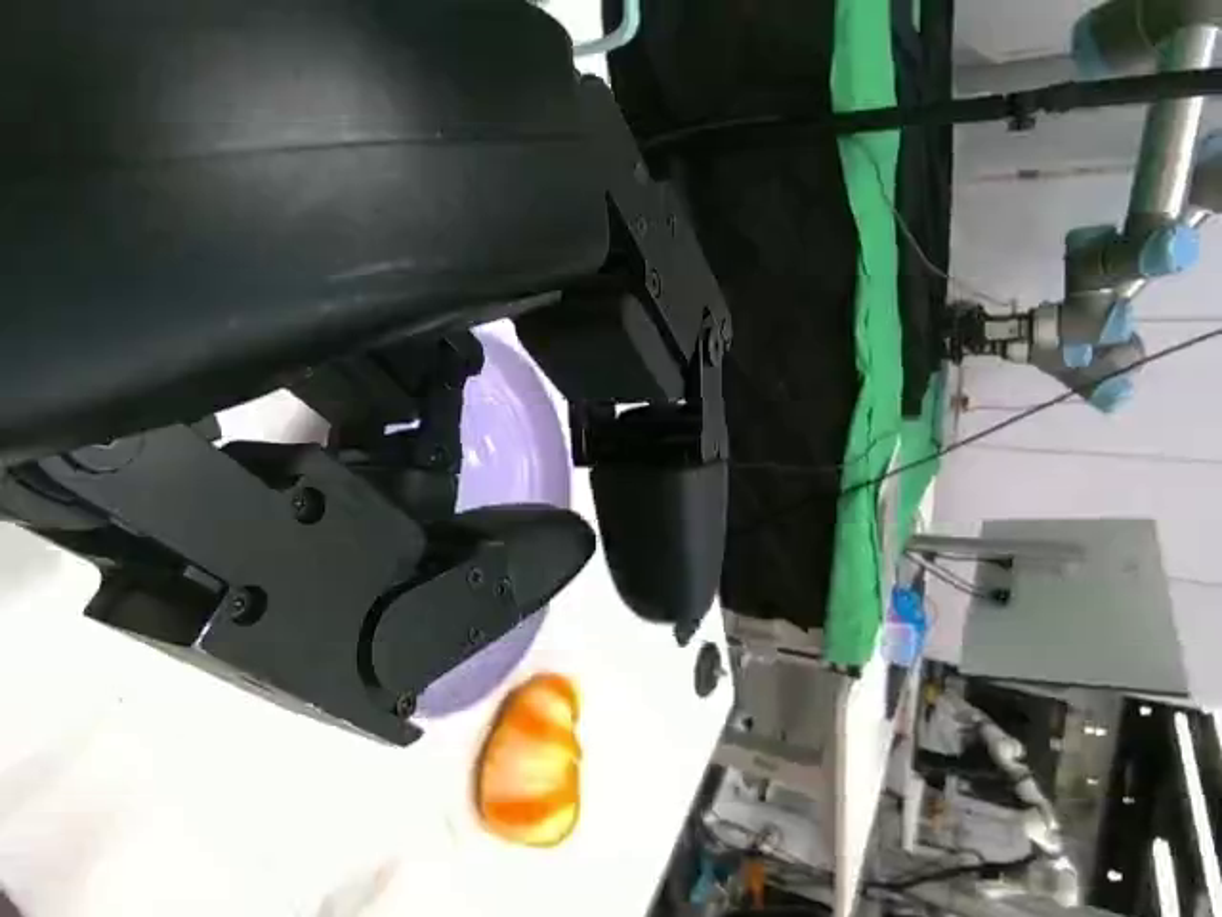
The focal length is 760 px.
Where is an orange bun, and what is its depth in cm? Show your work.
Position in the image: (529, 763)
Edges: (526, 679), (526, 845)
Size in pixels = 845 − 679 = 166 px
Actual size ≈ 9.5 cm
Distance = focal length × actual size ÷ size in pixels = 760 × 9.5 ÷ 166 = 43.5 cm
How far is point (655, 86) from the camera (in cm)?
82.7
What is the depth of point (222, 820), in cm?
29.2
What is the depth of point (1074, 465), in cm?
182.6
